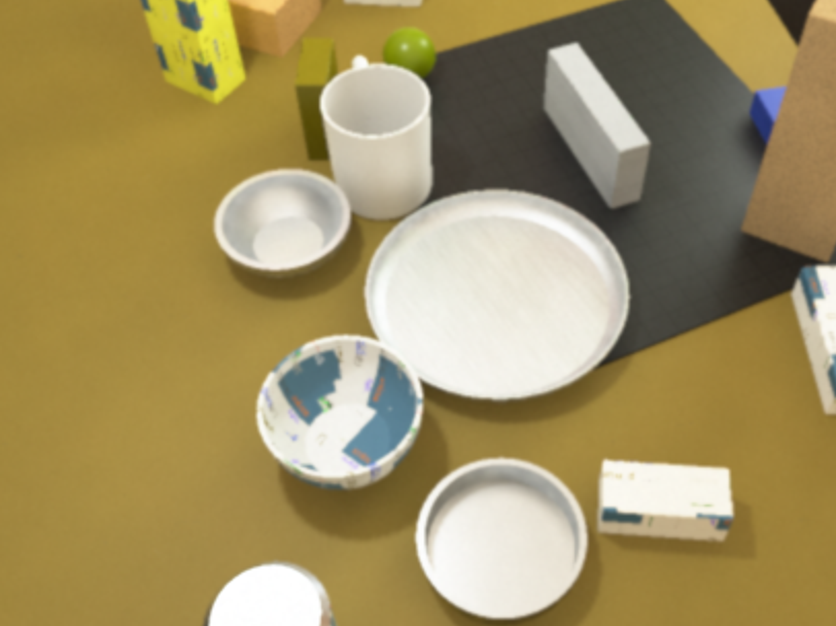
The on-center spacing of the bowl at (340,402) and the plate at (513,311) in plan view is 14.1 centimetres.
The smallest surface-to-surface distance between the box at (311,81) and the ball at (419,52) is 4.6 centimetres.
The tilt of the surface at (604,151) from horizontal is 89 degrees.
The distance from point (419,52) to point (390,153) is 14.8 centimetres.
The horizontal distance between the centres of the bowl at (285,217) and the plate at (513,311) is 15.7 centimetres.
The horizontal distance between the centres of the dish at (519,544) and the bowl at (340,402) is 11.7 centimetres.
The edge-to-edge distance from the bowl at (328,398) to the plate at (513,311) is 1.0 centimetres.
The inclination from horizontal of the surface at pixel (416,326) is 0 degrees.
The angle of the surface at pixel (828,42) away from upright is 0 degrees.
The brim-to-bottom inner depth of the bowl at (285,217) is 2.6 centimetres.
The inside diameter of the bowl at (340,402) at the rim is 9.0 centimetres.
